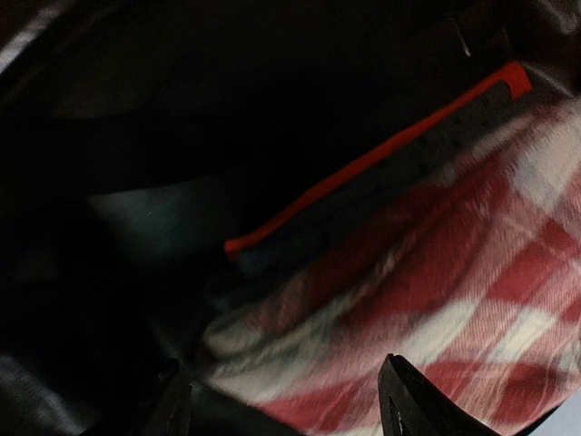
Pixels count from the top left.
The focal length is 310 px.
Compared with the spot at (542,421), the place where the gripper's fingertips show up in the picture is higher.
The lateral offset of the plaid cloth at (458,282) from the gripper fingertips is 0.06 m to the right.
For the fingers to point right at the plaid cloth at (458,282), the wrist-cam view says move up.
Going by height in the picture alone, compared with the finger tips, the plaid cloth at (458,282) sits higher.
